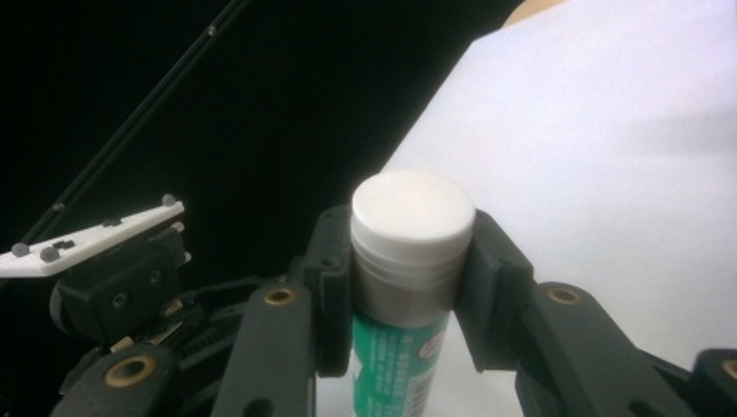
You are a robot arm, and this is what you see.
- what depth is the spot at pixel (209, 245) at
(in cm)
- about 112.9 cm
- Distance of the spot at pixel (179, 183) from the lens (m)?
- about 1.083 m
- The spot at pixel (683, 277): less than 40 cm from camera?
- yes
